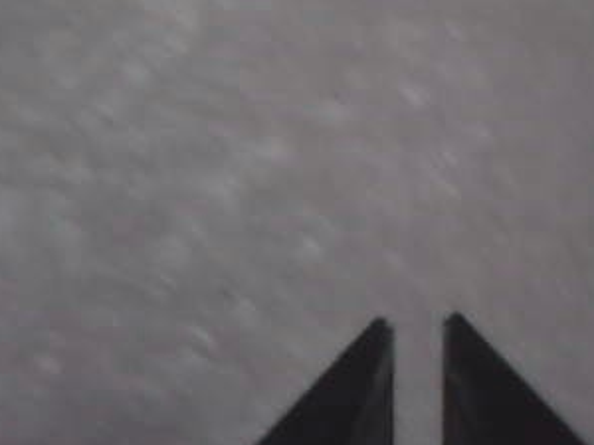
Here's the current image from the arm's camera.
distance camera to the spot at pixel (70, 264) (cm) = 37.8
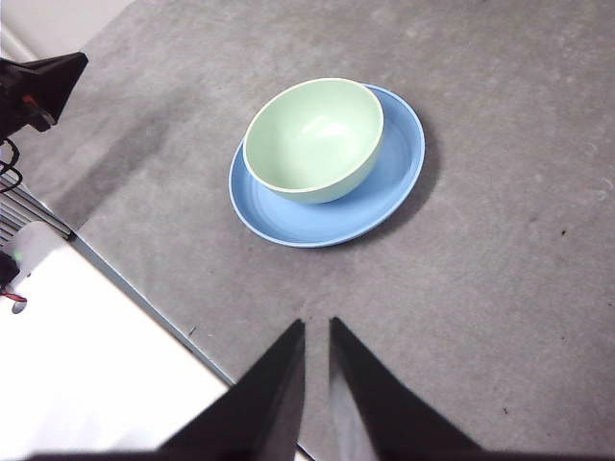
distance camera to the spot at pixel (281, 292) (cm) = 39.1
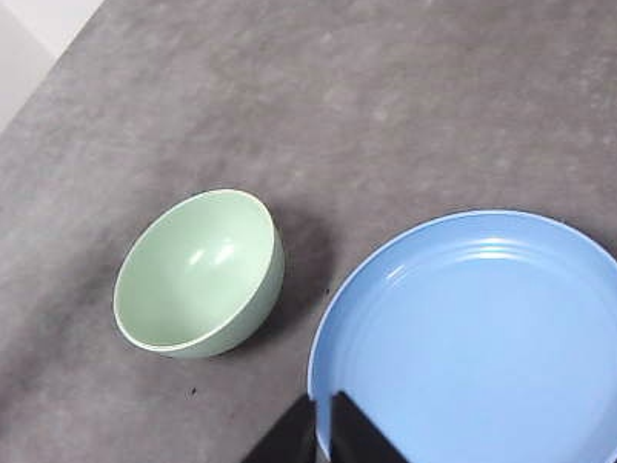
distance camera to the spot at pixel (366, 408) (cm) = 42.5
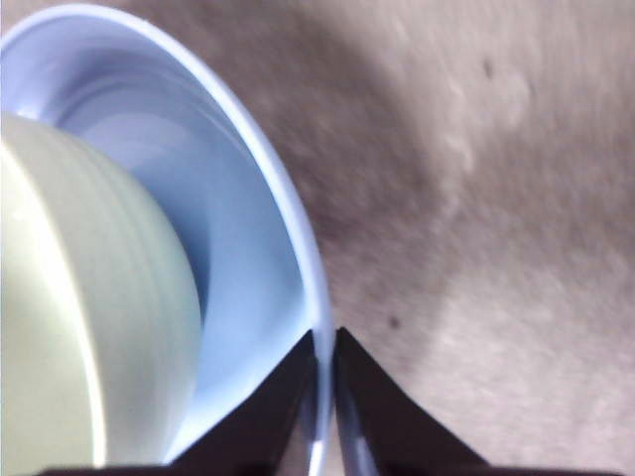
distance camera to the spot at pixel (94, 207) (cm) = 10.4
